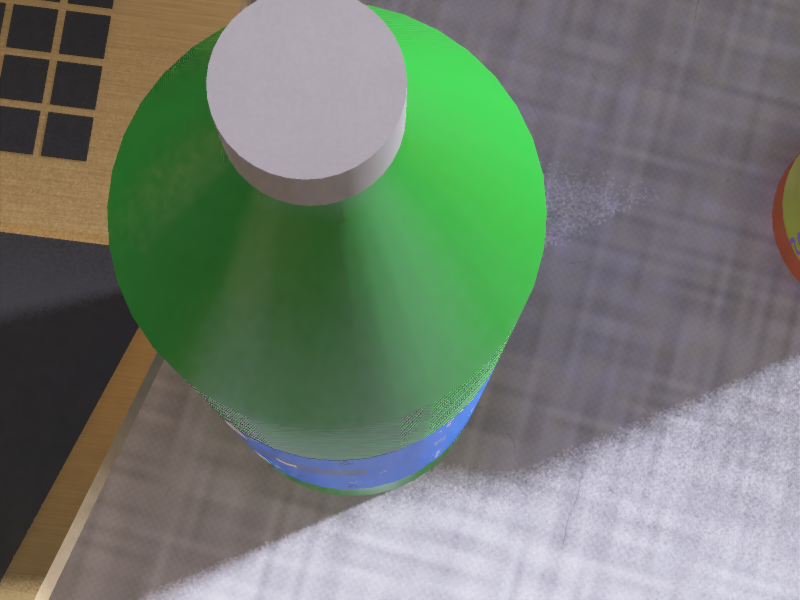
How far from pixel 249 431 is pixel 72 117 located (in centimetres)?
22.4

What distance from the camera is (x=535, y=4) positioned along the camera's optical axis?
0.558m

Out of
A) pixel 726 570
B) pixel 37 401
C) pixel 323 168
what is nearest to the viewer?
pixel 323 168

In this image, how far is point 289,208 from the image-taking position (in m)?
0.242

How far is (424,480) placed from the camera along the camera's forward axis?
525mm

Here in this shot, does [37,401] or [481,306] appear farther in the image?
[37,401]

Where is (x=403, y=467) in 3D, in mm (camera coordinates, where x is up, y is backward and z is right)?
(-48, -438, 1)

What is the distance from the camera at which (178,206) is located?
0.883 feet

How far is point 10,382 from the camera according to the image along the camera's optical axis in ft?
1.380

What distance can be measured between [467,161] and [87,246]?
271 millimetres

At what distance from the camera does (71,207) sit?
1.738 ft

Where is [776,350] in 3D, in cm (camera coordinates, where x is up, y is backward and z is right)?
(-1.8, -53.5, 13.3)

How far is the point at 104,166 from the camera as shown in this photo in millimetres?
533

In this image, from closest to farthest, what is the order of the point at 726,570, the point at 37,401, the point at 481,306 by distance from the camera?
the point at 481,306, the point at 37,401, the point at 726,570

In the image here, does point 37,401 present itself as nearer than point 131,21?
Yes

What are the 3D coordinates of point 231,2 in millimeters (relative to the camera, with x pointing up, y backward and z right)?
(107, -544, -60)

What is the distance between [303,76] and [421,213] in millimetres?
42

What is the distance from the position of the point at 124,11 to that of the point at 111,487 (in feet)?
0.555

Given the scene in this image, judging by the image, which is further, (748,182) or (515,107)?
(748,182)

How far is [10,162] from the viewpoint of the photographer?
53.3cm

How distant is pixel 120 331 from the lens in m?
0.458

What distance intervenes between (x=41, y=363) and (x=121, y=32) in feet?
0.516

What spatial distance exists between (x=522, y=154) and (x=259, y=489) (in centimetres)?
25.6
